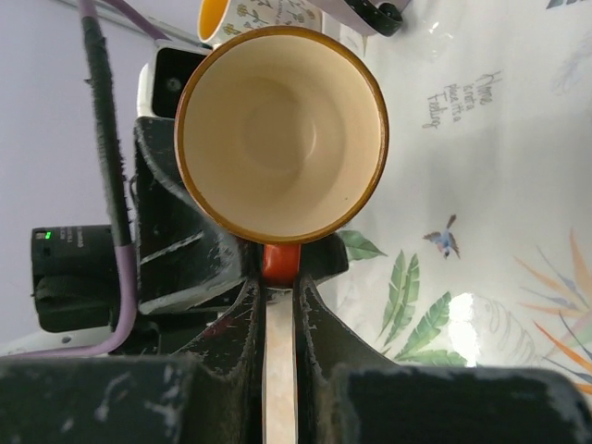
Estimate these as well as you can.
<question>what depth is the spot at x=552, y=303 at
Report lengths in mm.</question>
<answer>About 233 mm</answer>
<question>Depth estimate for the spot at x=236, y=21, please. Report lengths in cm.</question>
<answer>About 40.9 cm</answer>
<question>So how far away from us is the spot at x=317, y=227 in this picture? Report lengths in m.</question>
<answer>About 0.128 m</answer>
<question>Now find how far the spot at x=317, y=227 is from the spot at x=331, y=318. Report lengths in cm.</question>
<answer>About 3.8 cm</answer>
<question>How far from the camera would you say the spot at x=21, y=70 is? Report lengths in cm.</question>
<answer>About 67.0 cm</answer>
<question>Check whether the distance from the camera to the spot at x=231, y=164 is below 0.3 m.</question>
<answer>Yes</answer>
